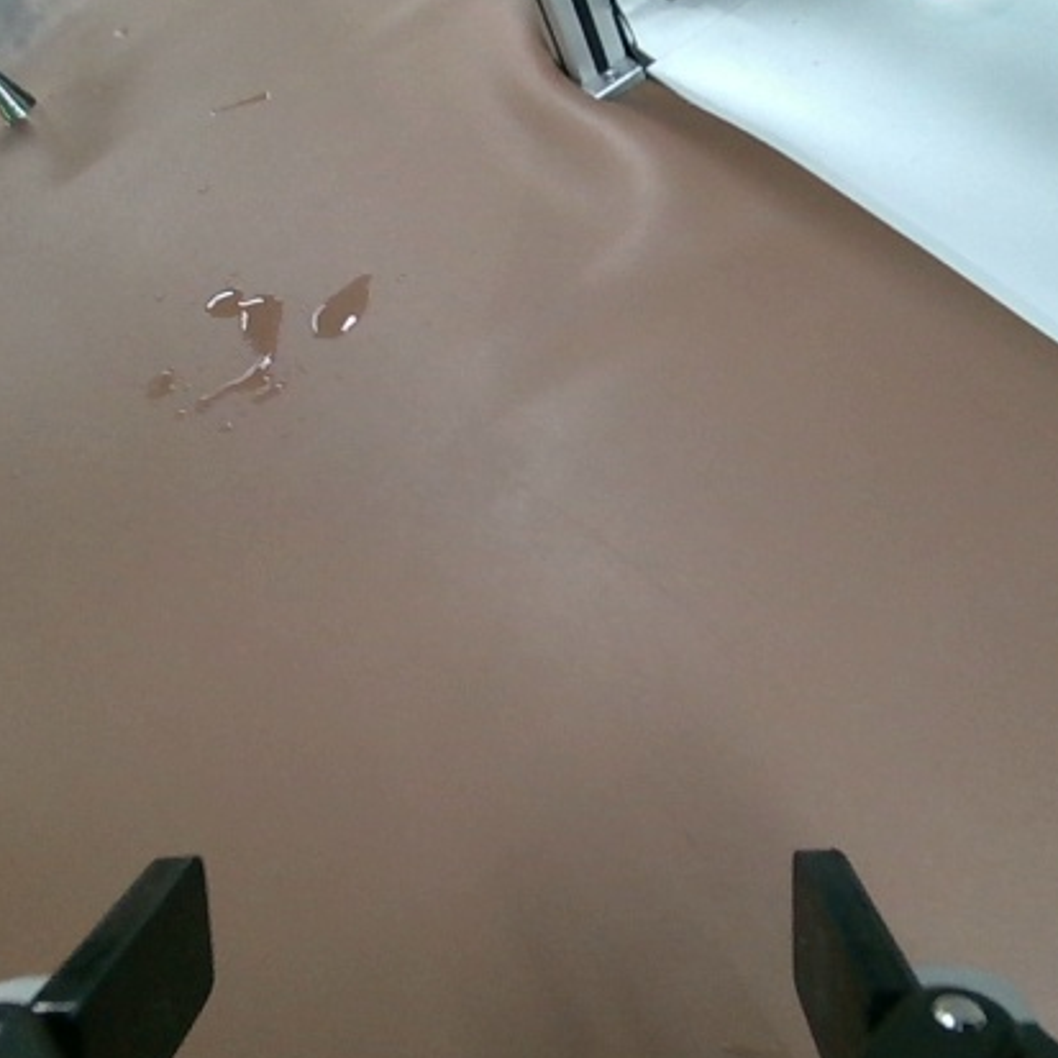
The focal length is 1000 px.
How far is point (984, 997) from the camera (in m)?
0.105
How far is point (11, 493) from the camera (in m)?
0.683
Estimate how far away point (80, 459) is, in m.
0.677
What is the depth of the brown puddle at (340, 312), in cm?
66.7
